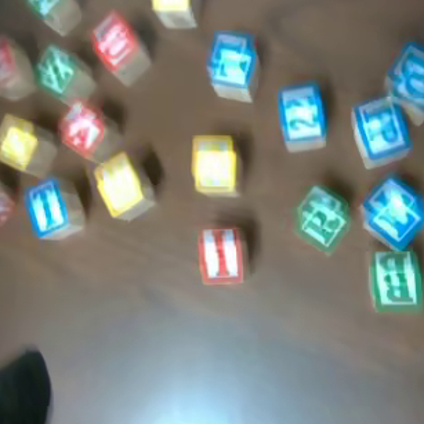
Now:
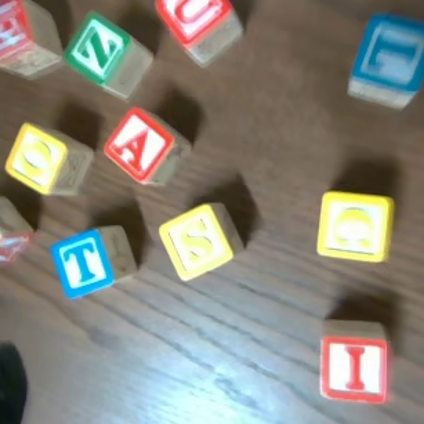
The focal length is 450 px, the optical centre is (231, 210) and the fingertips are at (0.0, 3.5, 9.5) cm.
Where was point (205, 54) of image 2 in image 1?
[128, 79]
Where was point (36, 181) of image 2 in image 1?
[17, 163]
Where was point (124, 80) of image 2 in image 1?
[76, 97]
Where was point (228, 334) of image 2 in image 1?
[148, 263]
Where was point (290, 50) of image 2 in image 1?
[181, 72]
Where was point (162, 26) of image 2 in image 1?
[99, 63]
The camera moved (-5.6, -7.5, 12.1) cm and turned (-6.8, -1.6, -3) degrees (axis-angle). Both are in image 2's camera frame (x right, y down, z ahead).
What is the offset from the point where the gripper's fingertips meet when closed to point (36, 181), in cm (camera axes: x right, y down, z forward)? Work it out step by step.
Match in image 1: (17, 163)
Lens distortion: small
With the camera's turn undone = (17, 163) rotated by (6.8, 1.6, 3) degrees = (32, 98)
Parallax in y = 98 - 181 = -83 px
Pixels from centre = 98 - 210 = -112 px
Depth = (focal length · move down - pixels from centre · move ahead) / parallax = (450 · (-7.5) - (-112) · 12.1) / (-83) = (-3375 - (-1355.2)) / (-83) = -2019.8 / (-83) = 24.3 cm
Right of the camera = (x - centre x) · depth / focal length = (36 - 231) · 24.3 / 450 = -10.5 cm
Down from the camera = (y - centre y) · depth / focal length = (181 - 210) · 24.3 / 450 = -1.6 cm
Offset = (right, down, depth) - fingertips = (-10.5, -1.6, 24.3) - (0.0, 3.5, 9.5) = (-10.5, -5.1, 14.8) cm
Is that point where the fingertips would close? no
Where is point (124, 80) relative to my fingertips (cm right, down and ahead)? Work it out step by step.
Match in image 1: (76, 97)
Lens distortion: small
With the camera's turn undone = (76, 97) rotated by (6.8, 1.6, 3) degrees = (92, 32)
Parallax in y = 32 - 80 = -48 px
Pixels from centre = 32 - 210 = -178 px
Depth = (focal length · move down - pixels from centre · move ahead) / parallax = (450 · (-7.5) - (-178) · 12.1) / (-48) = (-3375 - (-2153.8)) / (-48) = -1221.2 / (-48) = 25.4 cm
Right of the camera = (x - centre x) · depth / focal length = (124 - 231) · 25.4 / 450 = -6.0 cm
Down from the camera = (y - centre y) · depth / focal length = (80 - 210) · 25.4 / 450 = -7.3 cm
Offset = (right, down, depth) - fingertips = (-6.0, -7.3, 25.4) - (0.0, 3.5, 9.5) = (-6.0, -10.8, 15.9) cm
Is that point where the fingertips would close? no
